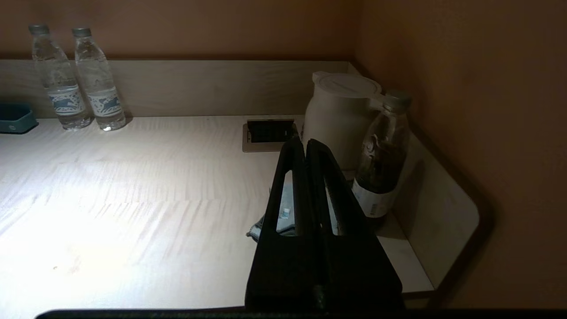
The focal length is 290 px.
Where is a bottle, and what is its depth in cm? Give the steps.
Position in the image: (93, 67)
Edges: (81, 28), (112, 129)
Size in pixels = √((112 − 81)² + (129 − 28)²) = 106 px
True size ≈ 22.9 cm
Distance from the camera = focal length × true size / size in pixels = 290 × 22.9 / 106 = 62.7 cm
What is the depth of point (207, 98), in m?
0.744
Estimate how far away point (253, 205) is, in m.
0.517
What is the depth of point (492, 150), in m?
0.318
